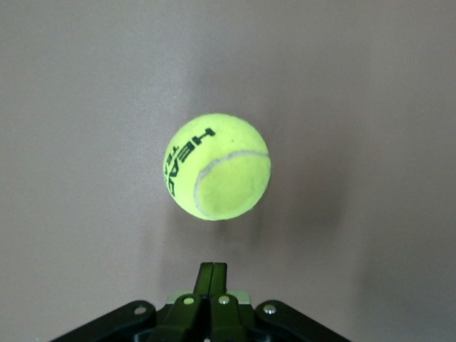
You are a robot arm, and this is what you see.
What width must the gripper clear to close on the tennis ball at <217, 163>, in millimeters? 62mm
